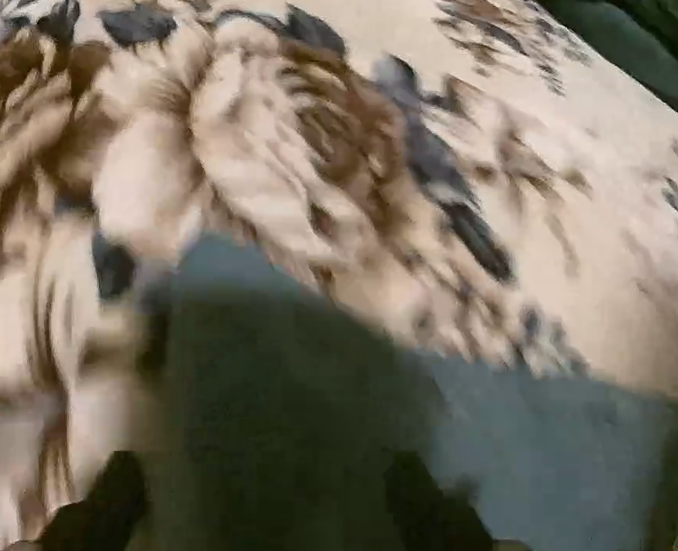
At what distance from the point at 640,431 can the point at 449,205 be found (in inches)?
7.16

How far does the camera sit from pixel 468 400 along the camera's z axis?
0.213 meters

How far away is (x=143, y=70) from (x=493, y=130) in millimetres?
221

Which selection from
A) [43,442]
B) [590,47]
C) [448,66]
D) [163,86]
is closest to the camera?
[43,442]

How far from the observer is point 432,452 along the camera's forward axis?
19.3cm

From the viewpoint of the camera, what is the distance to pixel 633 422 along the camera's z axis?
0.799 feet

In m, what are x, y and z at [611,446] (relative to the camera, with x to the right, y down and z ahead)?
(0.161, 0.090, 0.230)

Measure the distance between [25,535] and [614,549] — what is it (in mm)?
288

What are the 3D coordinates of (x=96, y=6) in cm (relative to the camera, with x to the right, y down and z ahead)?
(-14.2, -17.7, 23.9)

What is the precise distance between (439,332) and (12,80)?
263 mm

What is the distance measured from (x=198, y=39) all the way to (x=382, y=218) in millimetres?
152

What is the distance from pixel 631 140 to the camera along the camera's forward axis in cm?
38.1

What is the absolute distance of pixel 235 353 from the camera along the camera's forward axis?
0.179 m

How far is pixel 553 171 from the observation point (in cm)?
30.8

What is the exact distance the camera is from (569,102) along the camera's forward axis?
14.05 inches

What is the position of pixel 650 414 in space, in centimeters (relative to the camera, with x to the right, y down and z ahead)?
(20.5, 8.0, 25.1)

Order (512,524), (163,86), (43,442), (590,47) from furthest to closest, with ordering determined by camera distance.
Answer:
(590,47)
(163,86)
(512,524)
(43,442)

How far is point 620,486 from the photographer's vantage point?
21.8cm

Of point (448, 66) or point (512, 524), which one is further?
point (448, 66)

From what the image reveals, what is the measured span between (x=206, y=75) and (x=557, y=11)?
395 mm

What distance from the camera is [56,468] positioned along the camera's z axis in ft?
0.488

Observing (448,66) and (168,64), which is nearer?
(168,64)

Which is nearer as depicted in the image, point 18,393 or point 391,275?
point 18,393
